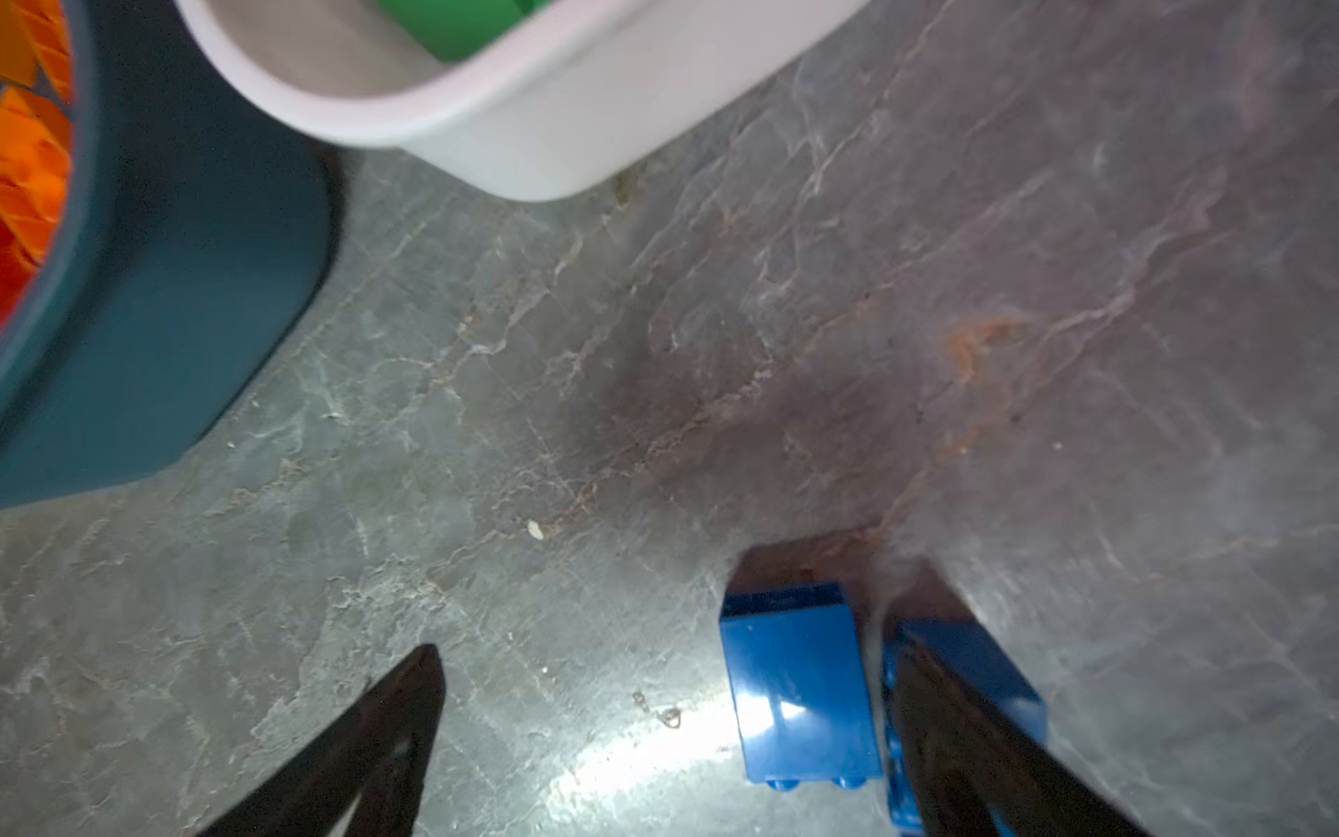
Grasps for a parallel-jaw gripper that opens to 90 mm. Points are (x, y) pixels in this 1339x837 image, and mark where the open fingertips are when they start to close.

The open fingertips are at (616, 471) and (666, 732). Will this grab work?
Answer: No

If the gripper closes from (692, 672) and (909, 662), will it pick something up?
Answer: Yes

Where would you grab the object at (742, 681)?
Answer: [[696, 686], [908, 667]]

